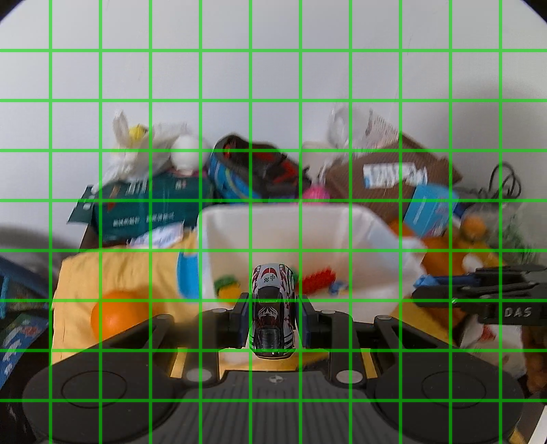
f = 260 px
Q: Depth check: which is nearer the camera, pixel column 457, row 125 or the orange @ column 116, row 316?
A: The orange @ column 116, row 316.
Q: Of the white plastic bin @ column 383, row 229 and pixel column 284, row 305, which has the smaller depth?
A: Pixel column 284, row 305.
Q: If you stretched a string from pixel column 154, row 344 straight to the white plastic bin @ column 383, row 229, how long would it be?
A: 371 mm.
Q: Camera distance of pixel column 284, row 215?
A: 380 mm.
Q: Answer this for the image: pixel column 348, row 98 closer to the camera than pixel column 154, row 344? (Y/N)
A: N.
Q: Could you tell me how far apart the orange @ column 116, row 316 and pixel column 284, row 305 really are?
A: 243 mm.
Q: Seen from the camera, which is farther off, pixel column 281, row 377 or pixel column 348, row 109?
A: Pixel column 348, row 109.
